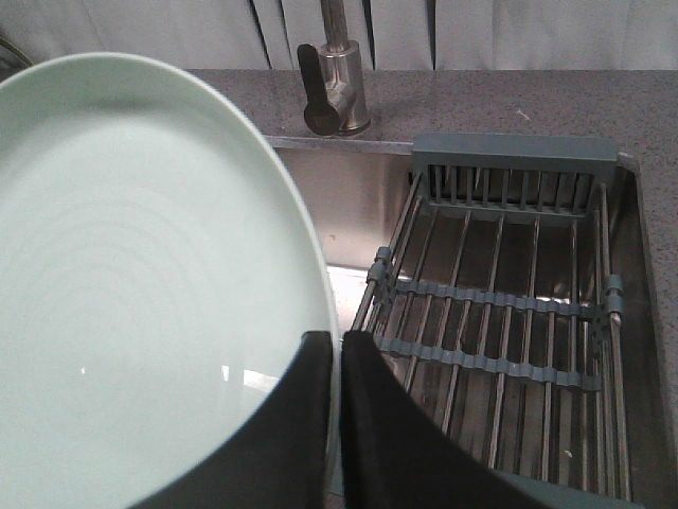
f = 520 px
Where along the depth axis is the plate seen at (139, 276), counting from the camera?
170 mm
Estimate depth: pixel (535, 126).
559 mm
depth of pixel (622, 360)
366 mm
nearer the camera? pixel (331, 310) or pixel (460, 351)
Pixel (331, 310)
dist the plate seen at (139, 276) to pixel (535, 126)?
494 mm
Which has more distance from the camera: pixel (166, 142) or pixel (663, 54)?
Pixel (663, 54)
